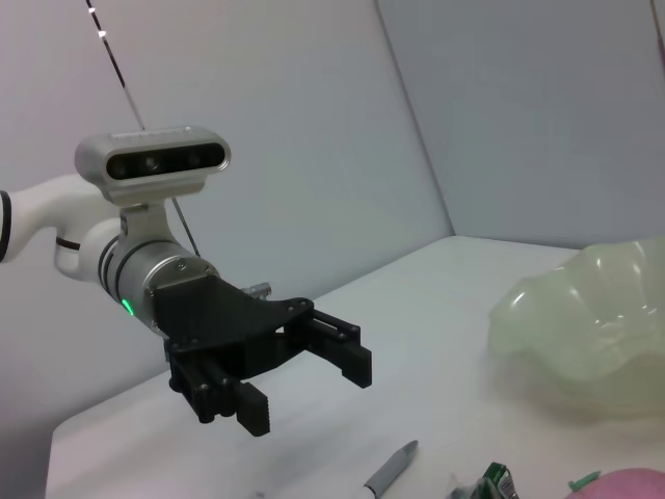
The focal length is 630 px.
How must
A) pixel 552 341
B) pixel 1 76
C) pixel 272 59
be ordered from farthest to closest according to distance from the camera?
pixel 272 59
pixel 1 76
pixel 552 341

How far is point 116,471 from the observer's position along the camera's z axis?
0.585 metres

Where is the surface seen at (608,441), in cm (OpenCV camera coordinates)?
(16.4, 11.6, 38.9)

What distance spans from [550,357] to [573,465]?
0.396 ft

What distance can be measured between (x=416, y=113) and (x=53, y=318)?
1.816ft

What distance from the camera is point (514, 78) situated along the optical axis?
0.701 m

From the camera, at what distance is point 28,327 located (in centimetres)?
77.1

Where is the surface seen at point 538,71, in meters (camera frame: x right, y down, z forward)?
(0.209, -0.189, 0.667)

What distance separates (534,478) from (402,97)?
63.9cm

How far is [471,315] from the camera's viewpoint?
64.2 cm

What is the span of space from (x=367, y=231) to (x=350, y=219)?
0.031 m

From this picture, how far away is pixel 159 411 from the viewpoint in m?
0.690

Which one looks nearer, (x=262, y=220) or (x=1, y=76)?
(x=1, y=76)

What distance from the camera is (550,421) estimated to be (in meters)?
0.428

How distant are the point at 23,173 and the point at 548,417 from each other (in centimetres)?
64.6

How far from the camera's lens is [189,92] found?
0.818 m

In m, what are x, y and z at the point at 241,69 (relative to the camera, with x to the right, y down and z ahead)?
(-0.129, -0.240, 0.834)

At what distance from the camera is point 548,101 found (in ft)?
2.209

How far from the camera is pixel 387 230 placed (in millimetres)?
930

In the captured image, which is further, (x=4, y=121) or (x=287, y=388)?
(x=4, y=121)

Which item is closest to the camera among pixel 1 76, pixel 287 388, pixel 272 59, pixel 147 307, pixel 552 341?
pixel 147 307

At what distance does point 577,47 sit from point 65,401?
710mm
